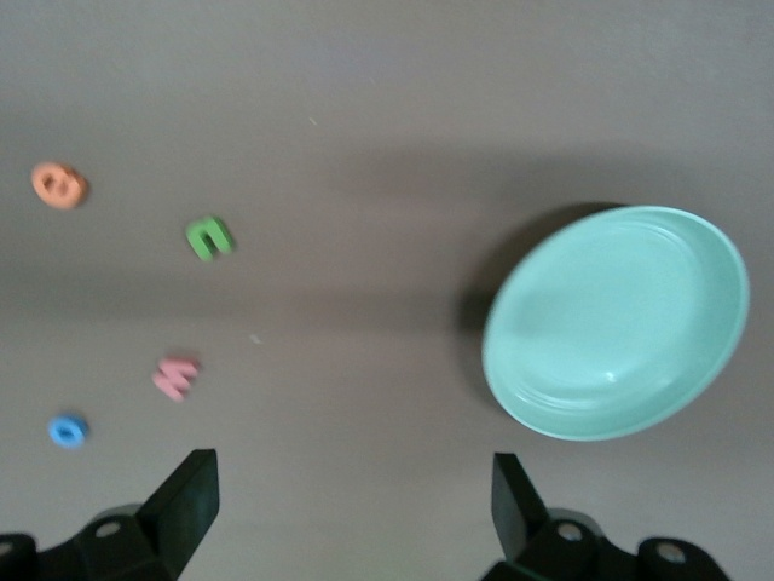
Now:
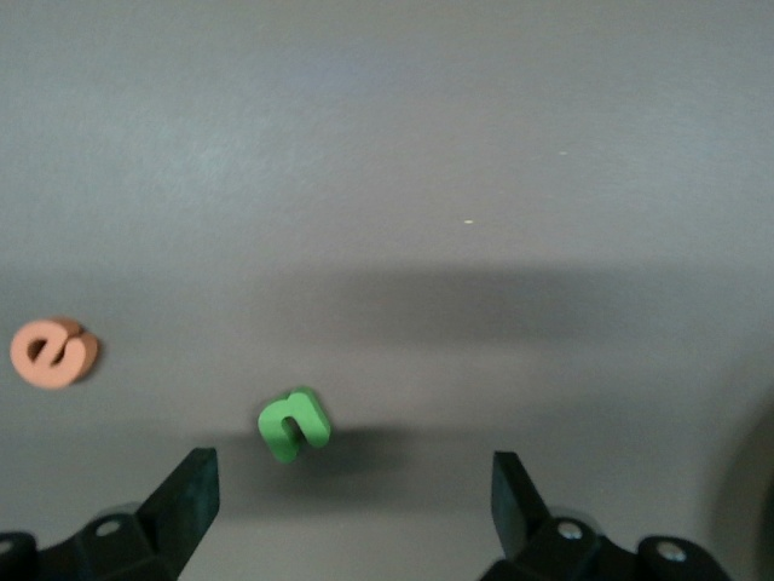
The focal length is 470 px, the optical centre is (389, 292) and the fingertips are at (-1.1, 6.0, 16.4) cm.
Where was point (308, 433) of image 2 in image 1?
[217, 244]
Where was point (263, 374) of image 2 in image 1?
[188, 208]
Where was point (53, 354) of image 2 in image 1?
[60, 187]
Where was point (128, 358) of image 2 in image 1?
[105, 193]
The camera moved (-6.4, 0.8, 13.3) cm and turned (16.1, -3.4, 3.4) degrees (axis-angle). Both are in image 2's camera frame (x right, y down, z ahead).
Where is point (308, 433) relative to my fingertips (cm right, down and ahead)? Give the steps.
Same point in image 1: (217, 244)
Lens distortion: small
With the camera's turn undone = (217, 244) rotated by (-16.1, 3.4, -3.4) degrees = (247, 386)
Parallax in x = 247 - 308 = -61 px
Pixels from centre = 247 - 389 = -142 px
Depth = (focal length · move right - pixels from centre · move ahead) / parallax = (470 · (-6.4) - (-142) · 13.3) / (-61) = (-3008 - (-1888.6)) / (-61) = -1119.4 / (-61) = 18.4 cm
Right of the camera = (x - centre x) · depth / focal length = (308 - 389) · 18.4 / 470 = -3.2 cm
Down from the camera = (y - centre y) · depth / focal length = (433 - 292) · 18.4 / 470 = 5.5 cm
From the fingertips = (right, down, depth) - fingertips = (-3.2, 5.5, 18.4) - (-1.1, 6.0, 16.4) = (-2.1, -0.5, 2.0) cm
Would the fingertips close on that exact spot? no
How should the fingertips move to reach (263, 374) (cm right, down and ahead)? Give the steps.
Same point in image 1: (188, 208)
Lens distortion: small
With the camera's turn undone = (188, 208) rotated by (-16.1, 3.4, -3.4) degrees = (221, 352)
Parallax in x = 221 - 263 = -42 px
Pixels from centre = 221 - 389 = -168 px
Depth = (focal length · move right - pixels from centre · move ahead) / parallax = (470 · (-6.4) - (-168) · 13.3) / (-42) = (-3008 - (-2234.4)) / (-42) = -773.6 / (-42) = 18.4 cm
Right of the camera = (x - centre x) · depth / focal length = (263 - 389) · 18.4 / 470 = -4.9 cm
Down from the camera = (y - centre y) · depth / focal length = (374 - 292) · 18.4 / 470 = 3.2 cm
From the fingertips = (right, down, depth) - fingertips = (-4.9, 3.2, 18.4) - (-1.1, 6.0, 16.4) = (-3.8, -2.8, 2.0) cm
Would the fingertips close on that exact spot? no
